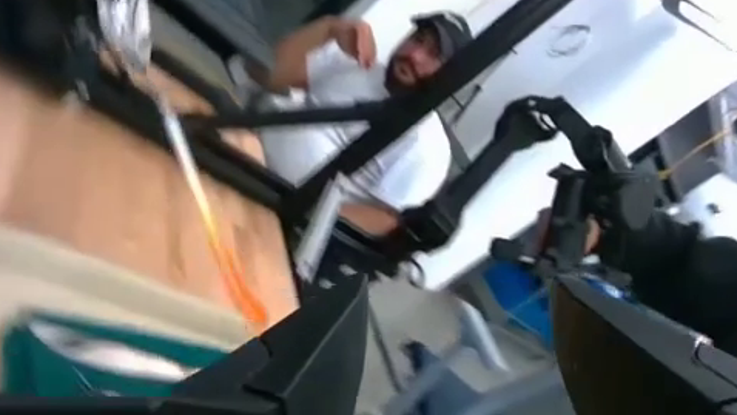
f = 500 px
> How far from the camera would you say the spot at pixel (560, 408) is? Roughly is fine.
126 cm
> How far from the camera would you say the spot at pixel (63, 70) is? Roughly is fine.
51 cm
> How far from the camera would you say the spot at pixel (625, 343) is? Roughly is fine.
7 cm
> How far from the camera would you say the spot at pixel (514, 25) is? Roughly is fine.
61 cm
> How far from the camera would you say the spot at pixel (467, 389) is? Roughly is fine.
138 cm
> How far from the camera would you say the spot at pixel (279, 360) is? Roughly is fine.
7 cm
